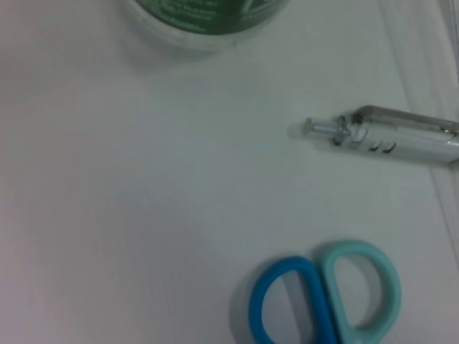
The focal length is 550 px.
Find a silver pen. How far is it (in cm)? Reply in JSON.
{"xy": [420, 140], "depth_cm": 19.4}
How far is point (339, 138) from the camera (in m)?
0.192
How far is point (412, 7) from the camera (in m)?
0.207
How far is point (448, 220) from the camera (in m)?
0.201
